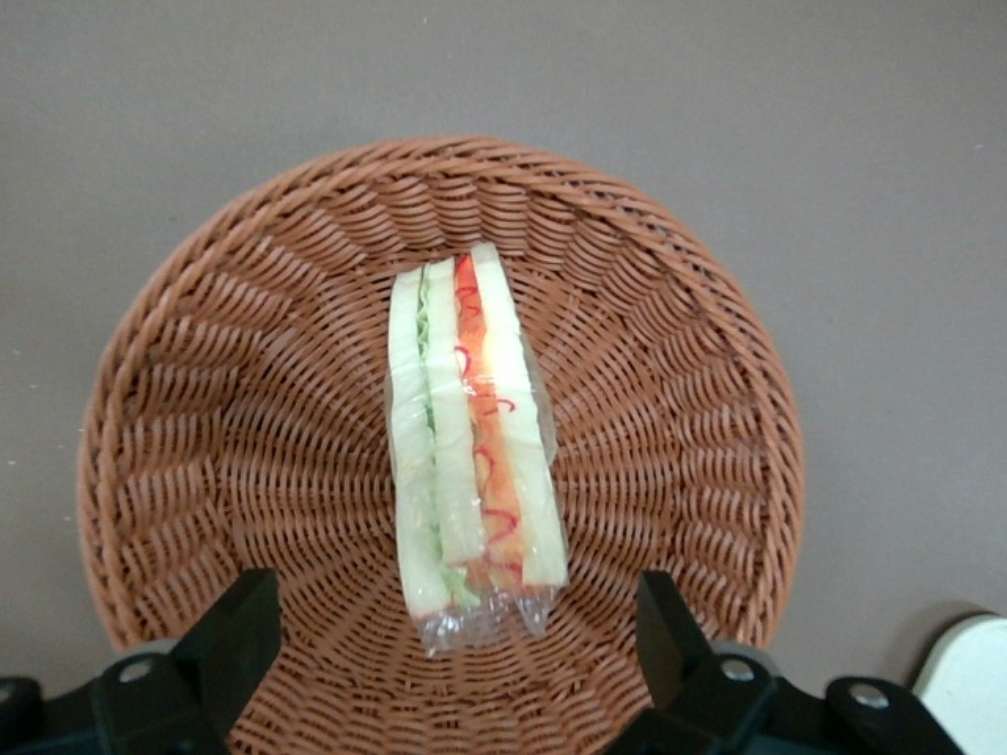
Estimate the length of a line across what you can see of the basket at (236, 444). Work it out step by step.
Physical span ≈ 28.6 cm
Edges: (82, 445), (800, 445)
Span in the image = 800 − 82 = 718 px
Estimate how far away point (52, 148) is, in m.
0.27
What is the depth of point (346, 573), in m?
0.29
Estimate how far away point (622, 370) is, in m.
0.28
